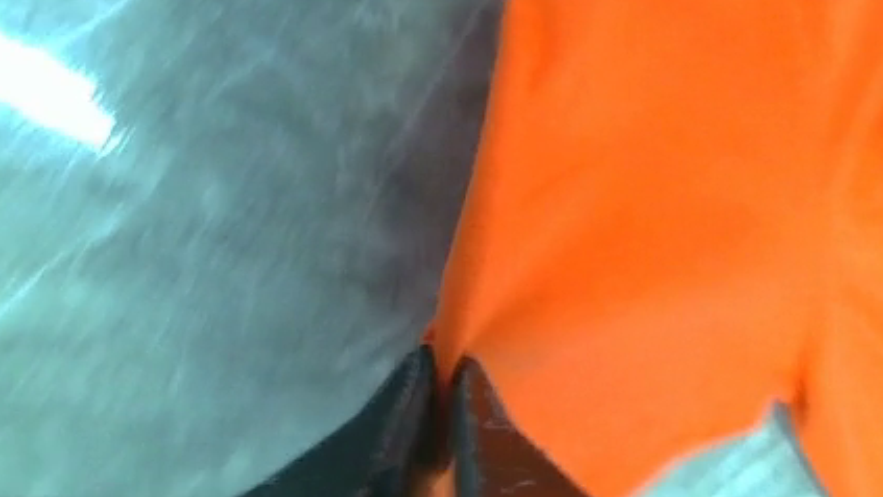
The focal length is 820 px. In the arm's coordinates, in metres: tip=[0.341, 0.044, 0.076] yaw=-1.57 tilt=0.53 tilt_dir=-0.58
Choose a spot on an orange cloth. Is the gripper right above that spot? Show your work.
Orange cloth: at (815, 149)
Spot straight below the gripper: (377, 243)
Offset right in the picture ≈ 0.125 m
Offset up in the picture ≈ 0.014 m
Picture right, in the arm's axes = (cos(yaw), sin(yaw)) = (cos(-1.57), sin(-1.57)) = (0.001, -1.000)
Picture up, in the arm's axes = (-sin(yaw), cos(yaw)) = (1.000, 0.001)
Move = offset right · picture right + offset up · picture up = 0.125 · (0.001, -1.000) + 0.014 · (1.000, 0.001) = (0.014, -0.125) m
Target = tip + move = (0.341, 0.044) + (0.014, -0.125) = (0.355, -0.081) m
Distance to move = √(0.014² + (-0.125)²) = 0.126 m
Lined up (within 0.02 m)? 0.126 ≥ 0.02, so no
